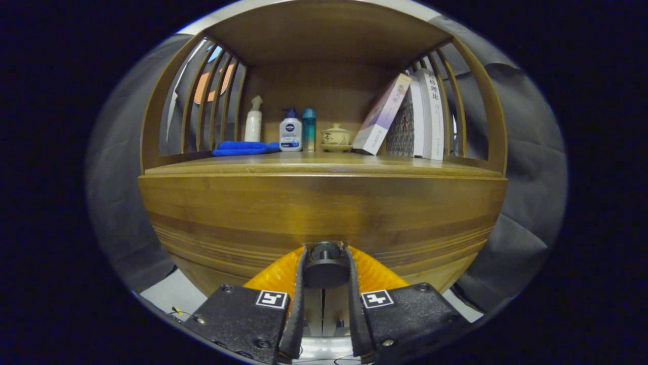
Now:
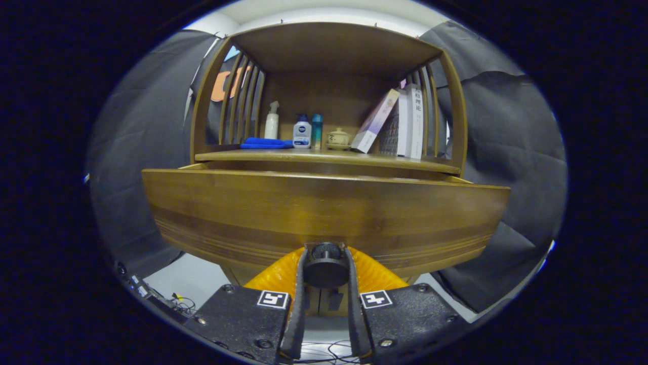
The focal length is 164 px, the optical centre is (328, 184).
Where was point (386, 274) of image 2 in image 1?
on the gripper
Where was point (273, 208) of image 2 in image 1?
moved
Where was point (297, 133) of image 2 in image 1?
[285, 132]
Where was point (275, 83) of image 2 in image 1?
[257, 77]
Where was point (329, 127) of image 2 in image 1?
[324, 124]
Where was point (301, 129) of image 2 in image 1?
[289, 127]
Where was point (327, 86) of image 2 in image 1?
[319, 76]
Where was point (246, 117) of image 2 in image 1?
[222, 118]
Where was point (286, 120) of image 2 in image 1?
[270, 118]
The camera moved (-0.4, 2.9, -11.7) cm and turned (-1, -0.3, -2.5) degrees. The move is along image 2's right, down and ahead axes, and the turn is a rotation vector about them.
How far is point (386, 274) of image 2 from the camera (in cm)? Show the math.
Same point in image 1: it moves with the camera, so can't triangulate
Estimated depth: about 8.8 cm
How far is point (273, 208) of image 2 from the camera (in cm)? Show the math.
Same point in image 1: it moved, so can't triangulate
Estimated depth: about 13.2 cm
